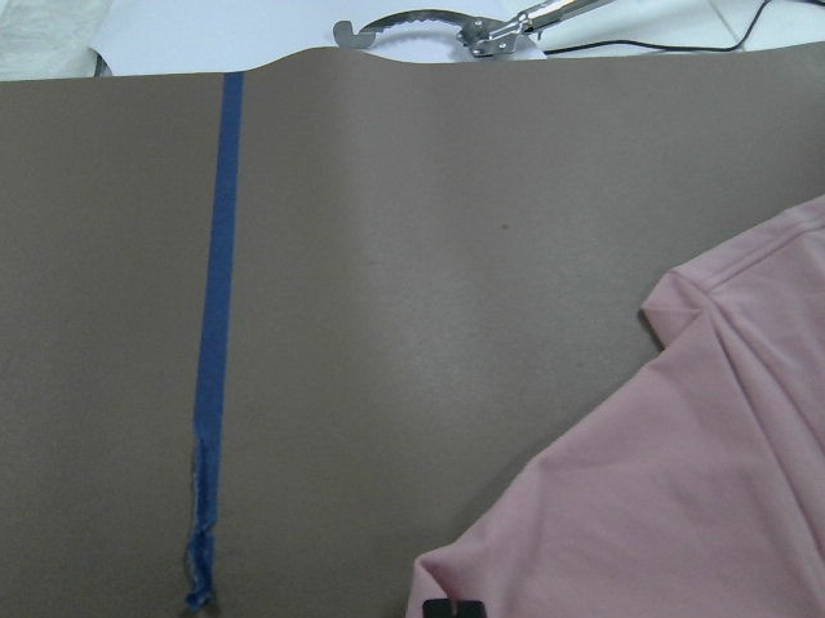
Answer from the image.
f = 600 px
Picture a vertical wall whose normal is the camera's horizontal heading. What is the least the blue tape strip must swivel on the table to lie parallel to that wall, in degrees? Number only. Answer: 84
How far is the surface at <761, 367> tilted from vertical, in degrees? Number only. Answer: 87
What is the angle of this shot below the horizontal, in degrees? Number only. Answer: 57
